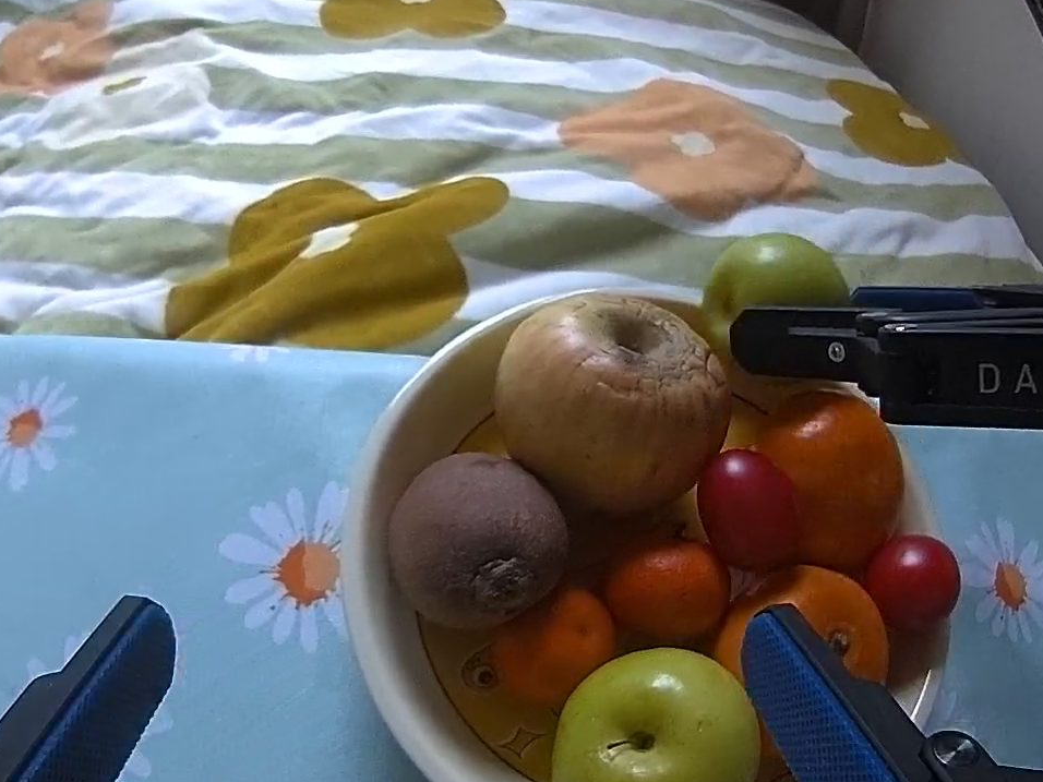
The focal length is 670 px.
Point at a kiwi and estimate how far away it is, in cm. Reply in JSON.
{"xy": [475, 534], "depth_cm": 16.8}
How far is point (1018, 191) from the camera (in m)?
0.735
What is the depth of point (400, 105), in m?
0.700
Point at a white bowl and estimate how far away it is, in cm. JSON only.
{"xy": [444, 401], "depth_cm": 22.6}
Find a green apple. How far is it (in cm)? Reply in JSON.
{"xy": [657, 752], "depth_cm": 13.3}
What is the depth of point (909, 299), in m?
0.195
